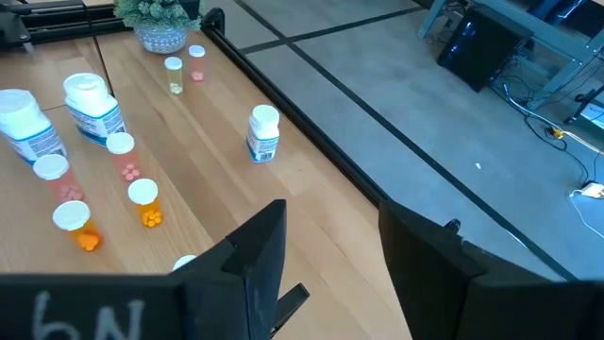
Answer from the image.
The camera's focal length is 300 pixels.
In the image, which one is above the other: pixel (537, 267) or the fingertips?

the fingertips

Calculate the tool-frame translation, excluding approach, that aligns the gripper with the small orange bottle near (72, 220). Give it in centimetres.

left 21.6, down 8.2

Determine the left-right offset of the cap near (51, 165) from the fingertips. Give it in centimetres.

left 25.7

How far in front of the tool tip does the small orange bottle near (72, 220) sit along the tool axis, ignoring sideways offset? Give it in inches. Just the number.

5.4

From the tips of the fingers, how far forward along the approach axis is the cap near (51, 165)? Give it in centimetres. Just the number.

18.0

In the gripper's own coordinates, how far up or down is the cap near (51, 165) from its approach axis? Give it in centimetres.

down 4.5

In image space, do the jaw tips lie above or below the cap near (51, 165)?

below

